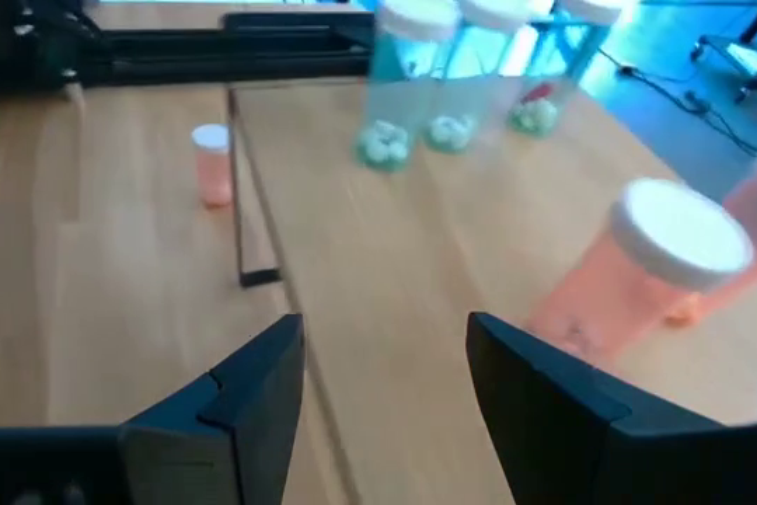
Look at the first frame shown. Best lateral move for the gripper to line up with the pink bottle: left.
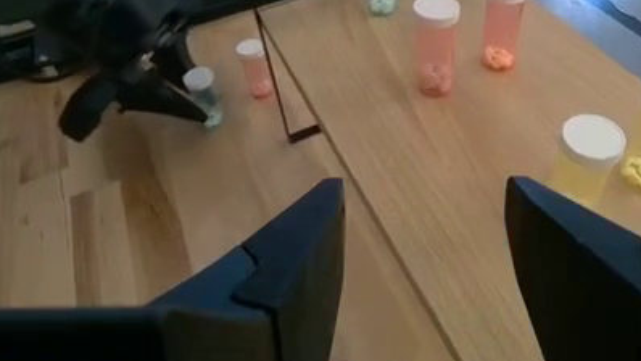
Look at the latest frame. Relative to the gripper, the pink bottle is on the right.
